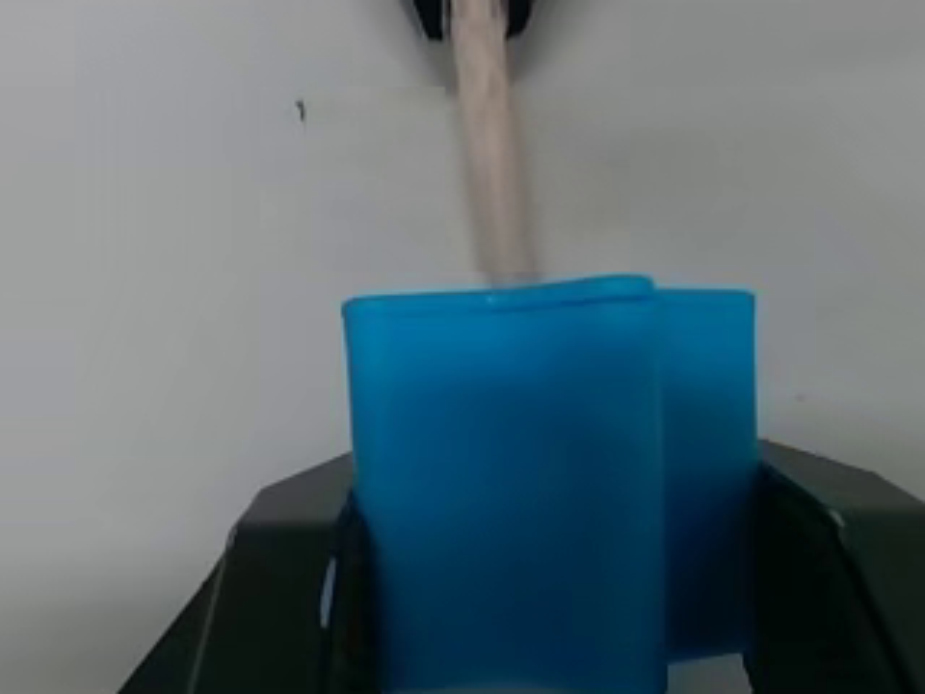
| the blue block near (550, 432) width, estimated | 30 millimeters |
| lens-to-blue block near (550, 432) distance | 80 millimeters |
